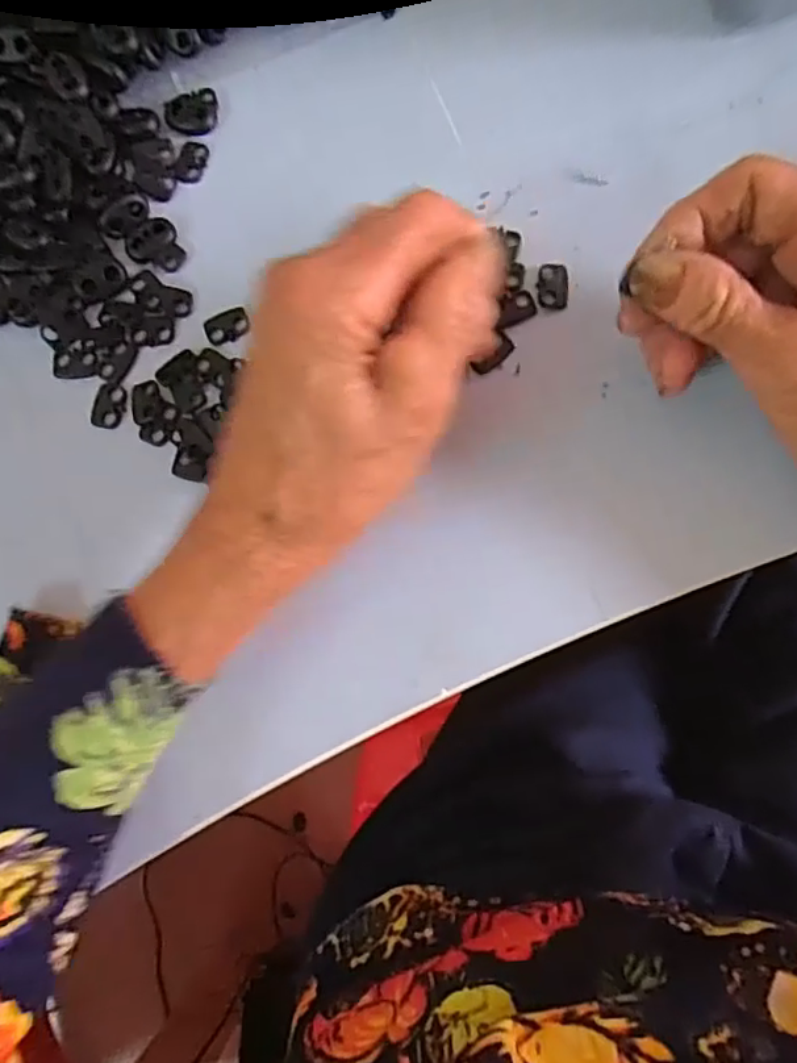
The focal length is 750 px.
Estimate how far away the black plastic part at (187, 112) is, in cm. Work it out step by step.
Endpoints: (163, 112), (218, 112)
Physical size ≈ 2.3 cm
Size in the image = 218 - 163 = 55 px
Depth = focal length × physical size / size in the image = 750 × 2.3 / 55 = 31.4 cm
